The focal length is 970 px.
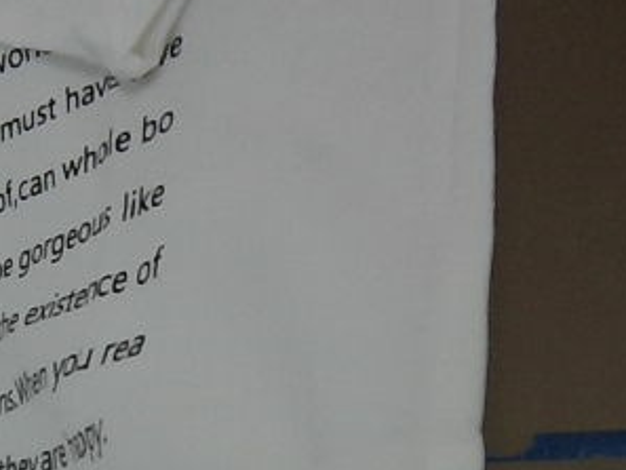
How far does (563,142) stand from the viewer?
300mm

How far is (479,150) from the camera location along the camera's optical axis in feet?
1.127

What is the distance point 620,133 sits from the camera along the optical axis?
0.970 feet

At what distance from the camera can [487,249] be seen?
35.2 centimetres

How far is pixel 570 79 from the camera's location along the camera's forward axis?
296 millimetres

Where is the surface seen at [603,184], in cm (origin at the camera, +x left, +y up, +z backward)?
(-8.7, 1.5, -30.0)

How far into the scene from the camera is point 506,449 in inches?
12.59

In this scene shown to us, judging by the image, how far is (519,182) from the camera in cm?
30.6

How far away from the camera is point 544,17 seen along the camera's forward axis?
0.966 feet

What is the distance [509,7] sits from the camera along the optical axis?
0.297m
